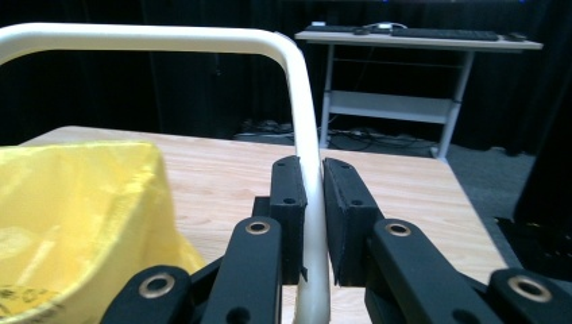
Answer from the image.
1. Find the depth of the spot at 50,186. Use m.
roughly 0.237 meters
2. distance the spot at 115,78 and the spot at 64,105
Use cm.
roughly 25.4 centimeters
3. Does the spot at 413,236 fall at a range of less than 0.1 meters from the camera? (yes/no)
yes
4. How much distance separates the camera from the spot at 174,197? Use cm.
roughly 41.6 centimeters
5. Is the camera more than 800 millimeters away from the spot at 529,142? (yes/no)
yes
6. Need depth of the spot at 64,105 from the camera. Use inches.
roughly 52.7 inches
